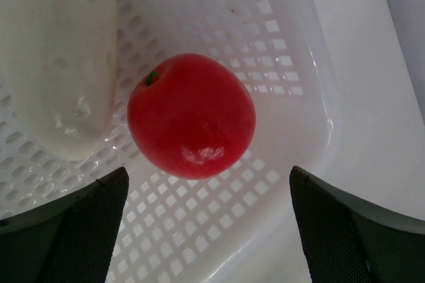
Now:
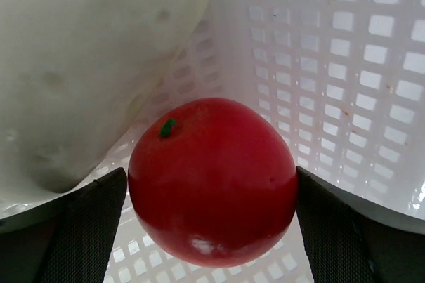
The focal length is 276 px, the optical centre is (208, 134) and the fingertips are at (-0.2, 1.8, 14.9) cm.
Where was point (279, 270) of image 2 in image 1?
[250, 174]
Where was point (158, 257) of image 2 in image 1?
[164, 186]
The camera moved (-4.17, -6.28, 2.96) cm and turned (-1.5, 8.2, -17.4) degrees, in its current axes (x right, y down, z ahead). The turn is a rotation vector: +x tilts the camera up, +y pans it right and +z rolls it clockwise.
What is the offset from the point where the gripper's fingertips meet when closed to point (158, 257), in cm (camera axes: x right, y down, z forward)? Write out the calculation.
In image 1: (164, 186)
Lens distortion: small
Corrected for the turn = (164, 186) rotated by (1.5, -8.2, 17.4) degrees = (110, 158)
Parallax in y = 158 - 257 = -99 px
Pixels from centre = 158 - 134 = 24 px
Depth = (focal length × move down - pixels from centre × move ahead) / parallax = (276 × (-6.28) - 24 × 2.96) / (-99) = (-1733.28 - 71.04) / (-99) = -1804.32 / (-99) = 18.2 cm
Right of the camera = (x - centre x) × depth / focal length = (158 - 208) × 18.2 / 276 = -3.3 cm
Down from the camera = (y - centre y) × depth / focal length = (257 - 134) × 18.2 / 276 = 8.1 cm
Offset = (right, down, depth) - fingertips = (-3.3, 8.1, 18.2) - (-0.2, 1.8, 14.9) = (-3.1, 6.3, 3.3) cm
Between the fingers? no
